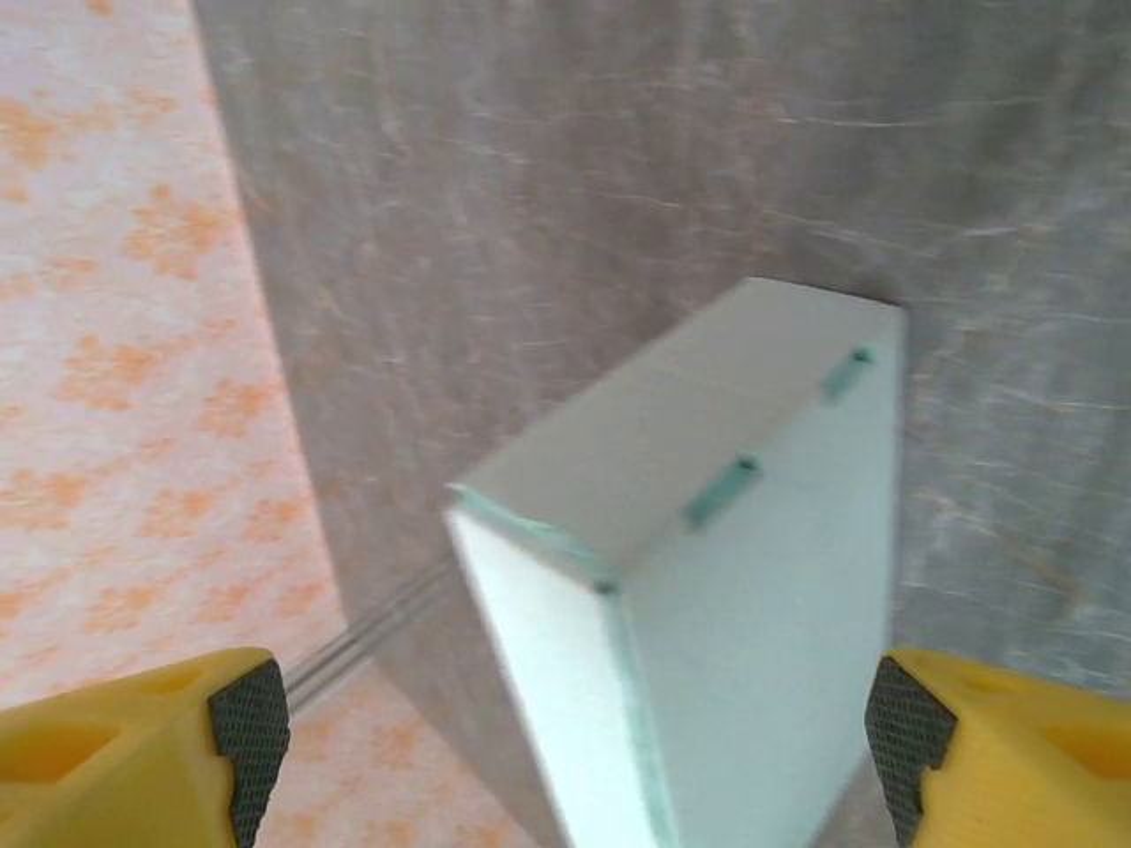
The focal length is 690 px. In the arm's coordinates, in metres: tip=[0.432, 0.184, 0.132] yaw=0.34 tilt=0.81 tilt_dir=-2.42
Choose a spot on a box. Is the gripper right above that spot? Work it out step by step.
Box: pixel (743, 583)
Where the gripper would land: (692, 565)
Error right in the picture ≈ 0.002 m
Error up in the picture ≈ -0.021 m
Picture right, in the arm's axes = (cos(yaw), sin(yaw)) = (cos(0.34), sin(0.34)) = (0.943, 0.333)
Picture up, in the arm's axes = (-sin(yaw), cos(yaw)) = (-0.333, 0.943)
Move = error right × picture right + error up × picture up = 0.002 × (0.943, 0.333) + (-0.021) × (-0.333, 0.943) = (0.009, -0.019) m
Goal = tip + move = (0.432, 0.184) + (0.009, -0.019) = (0.441, 0.165) m
Length of the move = √(0.009² + (-0.019)²) = 0.021 m
Lined up (within 0.02 m)? 0.021 ≥ 0.02, so no
